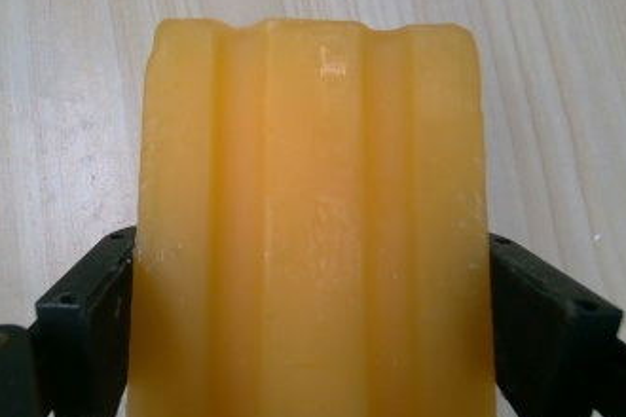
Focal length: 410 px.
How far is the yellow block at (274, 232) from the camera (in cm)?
7.7
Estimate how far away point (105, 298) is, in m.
0.067
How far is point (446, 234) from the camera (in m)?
0.077
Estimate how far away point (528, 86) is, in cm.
17.5
